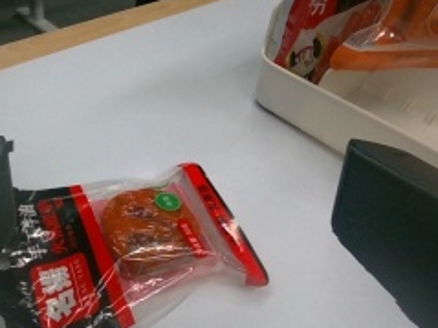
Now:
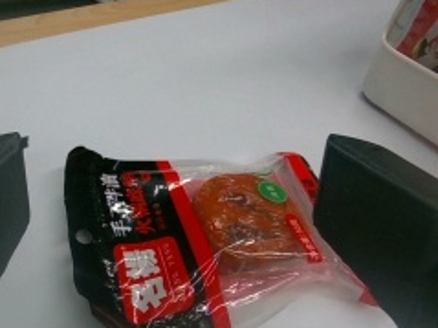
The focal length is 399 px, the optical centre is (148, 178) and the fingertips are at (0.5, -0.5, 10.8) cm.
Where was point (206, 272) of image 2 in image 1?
[108, 279]
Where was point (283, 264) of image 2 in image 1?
[176, 263]
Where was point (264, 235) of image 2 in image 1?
[159, 240]
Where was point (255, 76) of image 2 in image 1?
[162, 95]
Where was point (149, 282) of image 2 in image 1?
[62, 295]
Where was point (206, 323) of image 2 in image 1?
[113, 322]
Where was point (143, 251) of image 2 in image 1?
[57, 269]
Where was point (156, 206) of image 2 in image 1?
[68, 227]
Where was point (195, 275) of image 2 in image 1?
[99, 283]
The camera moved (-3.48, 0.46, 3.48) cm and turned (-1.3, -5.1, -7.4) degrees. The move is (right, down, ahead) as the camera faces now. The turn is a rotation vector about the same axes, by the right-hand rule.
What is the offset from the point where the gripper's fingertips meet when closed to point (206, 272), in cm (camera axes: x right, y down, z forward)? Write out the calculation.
Same point in image 1: (108, 279)
Lens distortion: small
Corrected for the turn = (108, 279) rotated by (1.3, 5.1, 7.4) degrees = (132, 265)
Shift in x = 132 - 206 = -74 px
Pixels from centre = 132 - 148 = -16 px
Depth = (focal length * move right - pixels from centre * move ahead) / shift = (399 * (-3.48) - (-16) * 3.48) / (-74) = (-1388.52 - (-55.68)) / (-74) = -1332.84 / (-74) = 18.0 cm
Right of the camera = (x - centre x) * depth / focal length = (206 - 148) * 18.0 / 399 = 2.6 cm
Down from the camera = (y - centre y) * depth / focal length = (272 - 178) * 18.0 / 399 = 4.2 cm
Offset = (right, down, depth) - fingertips = (2.6, 4.2, 18.0) - (0.5, -0.5, 10.8) = (2.1, 4.7, 7.2) cm
If I closed now, would that point be between the fingertips? no
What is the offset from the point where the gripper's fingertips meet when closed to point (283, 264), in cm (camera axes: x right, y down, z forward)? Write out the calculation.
Same point in image 1: (176, 263)
Lens distortion: small
Corrected for the turn = (176, 263) rotated by (1.3, 5.1, 7.4) degrees = (201, 260)
Shift in x = 201 - 283 = -82 px
Pixels from centre = 201 - 148 = 53 px
Depth = (focal length * move right - pixels from centre * move ahead) / shift = (399 * (-3.48) - 53 * 3.48) / (-82) = (-1388.52 - 184.44) / (-82) = -1572.96 / (-82) = 19.2 cm
Right of the camera = (x - centre x) * depth / focal length = (283 - 148) * 19.2 / 399 = 6.5 cm
Down from the camera = (y - centre y) * depth / focal length = (264 - 178) * 19.2 / 399 = 4.1 cm
Offset = (right, down, depth) - fingertips = (6.5, 4.1, 19.2) - (0.5, -0.5, 10.8) = (6.0, 4.6, 8.4) cm
If I closed now, would that point be between the fingertips? no
